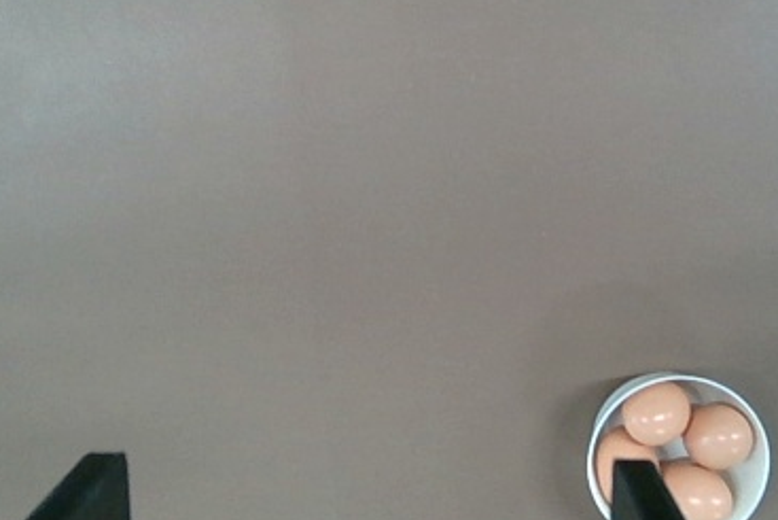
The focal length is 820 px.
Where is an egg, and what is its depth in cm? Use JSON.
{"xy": [653, 417], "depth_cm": 51.7}
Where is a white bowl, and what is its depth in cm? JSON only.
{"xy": [749, 480], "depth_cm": 52.5}
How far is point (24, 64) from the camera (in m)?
0.563
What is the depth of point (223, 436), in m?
0.581
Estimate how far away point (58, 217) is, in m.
0.572
